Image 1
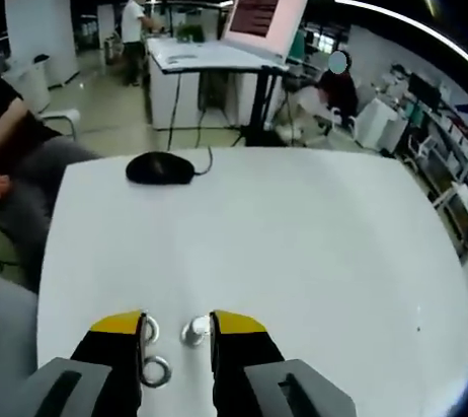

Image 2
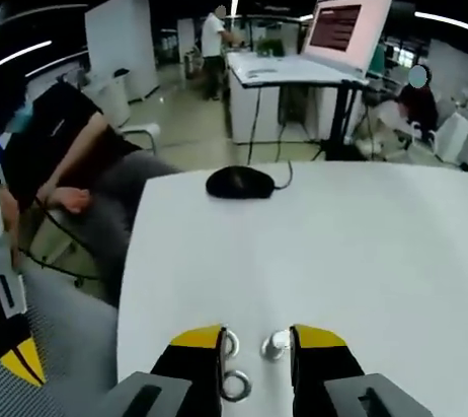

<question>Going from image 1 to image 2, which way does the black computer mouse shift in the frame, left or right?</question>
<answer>Right.</answer>
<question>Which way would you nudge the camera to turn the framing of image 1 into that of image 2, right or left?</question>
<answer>Left.</answer>
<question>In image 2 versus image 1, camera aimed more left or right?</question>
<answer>Left.</answer>
